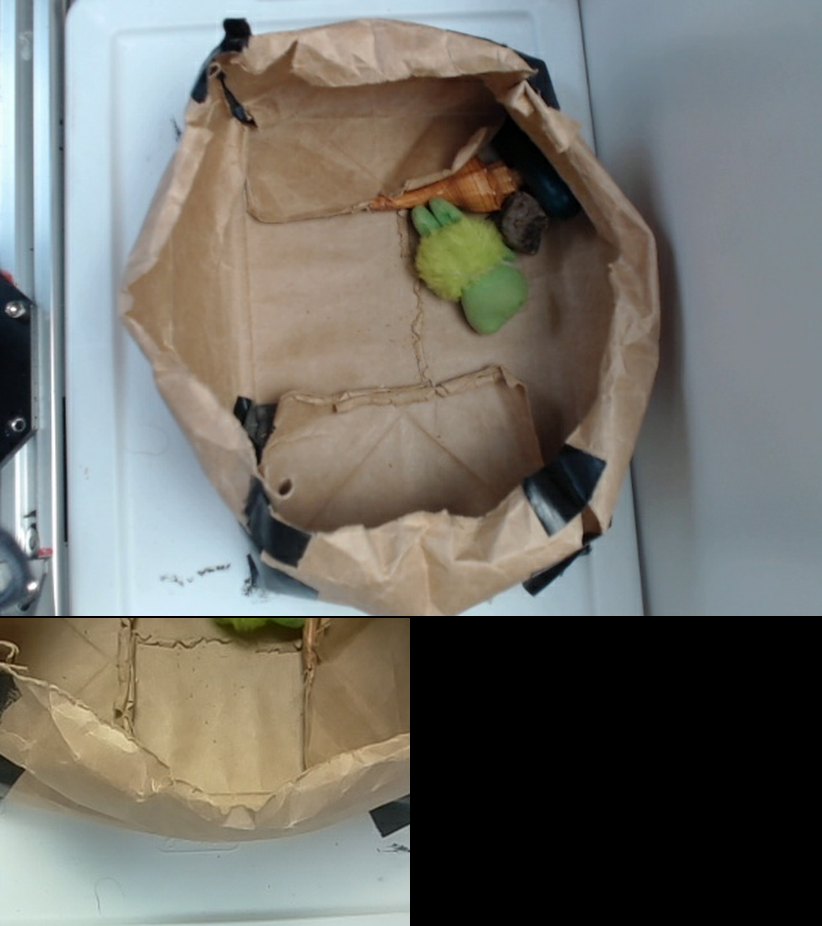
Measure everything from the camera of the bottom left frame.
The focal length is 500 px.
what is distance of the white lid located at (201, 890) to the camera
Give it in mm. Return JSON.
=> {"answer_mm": 273}
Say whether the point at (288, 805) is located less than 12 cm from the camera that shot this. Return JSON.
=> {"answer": false}
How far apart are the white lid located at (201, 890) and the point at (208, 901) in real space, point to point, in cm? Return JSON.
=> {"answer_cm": 0.7}
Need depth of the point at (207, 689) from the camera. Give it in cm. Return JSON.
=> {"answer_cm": 29.9}
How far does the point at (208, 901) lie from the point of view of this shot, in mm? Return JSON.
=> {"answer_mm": 272}
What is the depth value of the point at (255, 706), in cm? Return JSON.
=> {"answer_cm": 30.1}
